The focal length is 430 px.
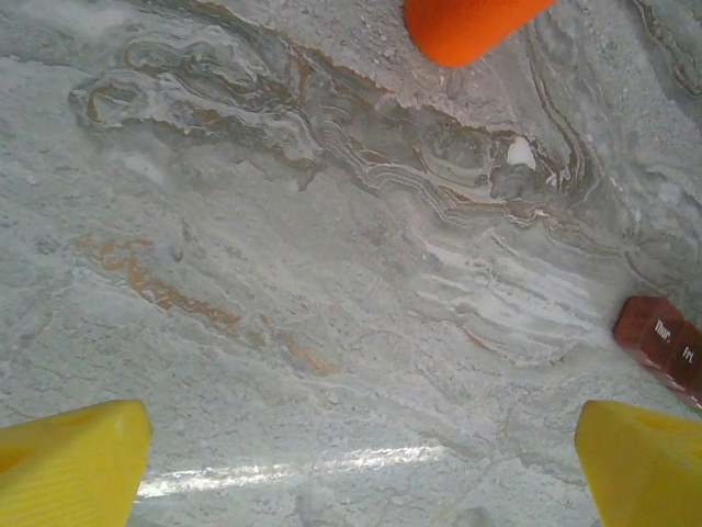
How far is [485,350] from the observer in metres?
0.24

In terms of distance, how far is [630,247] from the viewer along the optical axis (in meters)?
0.28

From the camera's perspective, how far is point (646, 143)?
0.958 feet

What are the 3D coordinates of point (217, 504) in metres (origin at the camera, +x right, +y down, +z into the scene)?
(-0.062, 0.107, 0.190)

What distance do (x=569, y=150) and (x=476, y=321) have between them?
0.12m

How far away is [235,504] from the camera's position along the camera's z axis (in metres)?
0.19

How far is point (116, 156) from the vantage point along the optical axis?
0.578 ft

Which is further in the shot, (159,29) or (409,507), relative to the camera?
(409,507)

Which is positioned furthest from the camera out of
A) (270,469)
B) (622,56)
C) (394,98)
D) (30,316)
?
(622,56)

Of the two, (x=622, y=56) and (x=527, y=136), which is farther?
(x=622, y=56)

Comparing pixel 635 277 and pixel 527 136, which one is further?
pixel 635 277

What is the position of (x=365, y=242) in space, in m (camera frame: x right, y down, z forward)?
(0.005, -0.011, 0.216)

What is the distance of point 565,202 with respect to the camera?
0.27 m

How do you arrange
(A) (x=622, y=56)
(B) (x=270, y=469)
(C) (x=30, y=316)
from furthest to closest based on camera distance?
(A) (x=622, y=56) > (B) (x=270, y=469) > (C) (x=30, y=316)

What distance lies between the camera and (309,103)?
206 millimetres

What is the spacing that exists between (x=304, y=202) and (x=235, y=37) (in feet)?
0.26

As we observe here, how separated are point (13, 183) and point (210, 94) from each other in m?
0.08

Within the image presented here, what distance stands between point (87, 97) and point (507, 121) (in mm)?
211

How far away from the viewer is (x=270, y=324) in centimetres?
19.9

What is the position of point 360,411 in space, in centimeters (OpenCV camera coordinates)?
(0.2, 7.3, 21.5)

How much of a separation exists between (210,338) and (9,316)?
0.07 metres

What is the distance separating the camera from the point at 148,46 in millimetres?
181

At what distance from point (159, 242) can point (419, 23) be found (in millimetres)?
163
